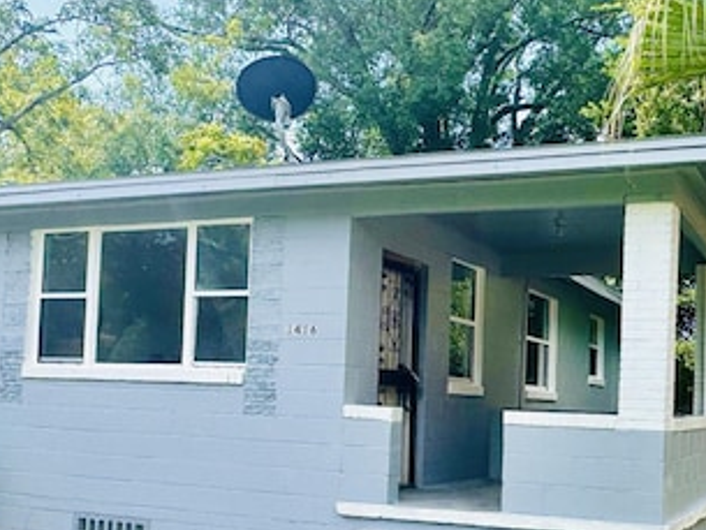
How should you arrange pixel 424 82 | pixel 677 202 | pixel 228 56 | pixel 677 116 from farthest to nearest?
1. pixel 228 56
2. pixel 424 82
3. pixel 677 116
4. pixel 677 202

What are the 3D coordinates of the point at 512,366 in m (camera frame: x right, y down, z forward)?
(1.85, 1.18, 10.91)

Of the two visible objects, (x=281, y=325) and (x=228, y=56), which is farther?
(x=228, y=56)

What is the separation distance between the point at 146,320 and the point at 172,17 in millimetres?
17746

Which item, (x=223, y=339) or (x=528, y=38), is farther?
(x=528, y=38)

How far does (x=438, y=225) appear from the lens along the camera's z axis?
28.9 feet

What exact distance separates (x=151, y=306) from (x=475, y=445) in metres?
3.78

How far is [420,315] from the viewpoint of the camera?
884cm

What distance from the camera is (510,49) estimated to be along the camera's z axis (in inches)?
807

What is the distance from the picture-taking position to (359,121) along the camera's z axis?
20.6 metres

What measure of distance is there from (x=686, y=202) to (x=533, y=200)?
3.45ft

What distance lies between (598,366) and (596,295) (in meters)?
2.02

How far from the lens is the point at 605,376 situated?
16.3 metres

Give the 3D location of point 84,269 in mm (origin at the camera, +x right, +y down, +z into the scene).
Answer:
(-2304, 50, 8383)

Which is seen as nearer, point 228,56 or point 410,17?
point 410,17

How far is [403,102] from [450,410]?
1149 cm

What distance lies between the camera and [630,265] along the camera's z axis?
6.18 meters

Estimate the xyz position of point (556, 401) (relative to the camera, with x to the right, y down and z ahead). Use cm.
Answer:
(277, 185, 1276)

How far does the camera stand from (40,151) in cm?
2668

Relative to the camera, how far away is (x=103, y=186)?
25.5ft

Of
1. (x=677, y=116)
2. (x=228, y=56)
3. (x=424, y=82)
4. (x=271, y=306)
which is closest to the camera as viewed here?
(x=271, y=306)

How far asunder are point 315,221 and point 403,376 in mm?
1969

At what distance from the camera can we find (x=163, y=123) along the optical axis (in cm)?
2589
